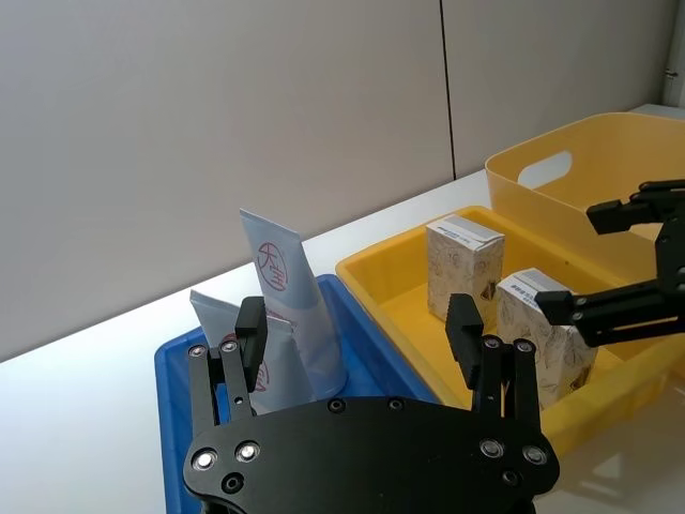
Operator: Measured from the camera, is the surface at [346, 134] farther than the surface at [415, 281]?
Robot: Yes
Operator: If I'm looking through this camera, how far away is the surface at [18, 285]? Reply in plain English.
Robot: I'd say 45.0 cm.
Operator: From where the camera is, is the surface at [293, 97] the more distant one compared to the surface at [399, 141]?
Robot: No
